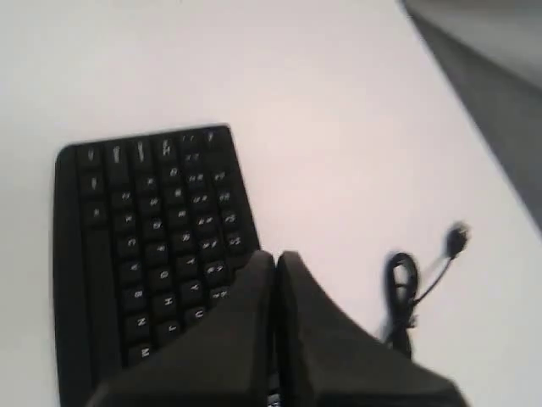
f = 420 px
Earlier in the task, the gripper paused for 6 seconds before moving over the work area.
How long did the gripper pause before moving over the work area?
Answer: The gripper paused for 6 seconds.
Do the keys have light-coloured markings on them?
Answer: Yes, they do.
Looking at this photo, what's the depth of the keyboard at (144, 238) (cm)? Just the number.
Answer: 31.0
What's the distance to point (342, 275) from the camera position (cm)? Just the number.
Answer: 34.8
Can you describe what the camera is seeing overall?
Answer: A black keyboard lies on a plain pale surface, partly hidden by dark gripper fingers reaching in from the bottom edge. To the right is a dark cable, bundled in a loop with one end sticking out. A grey area is visible beyond the surface's edge in the upper right.
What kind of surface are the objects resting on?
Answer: A plain, pale tabletop.
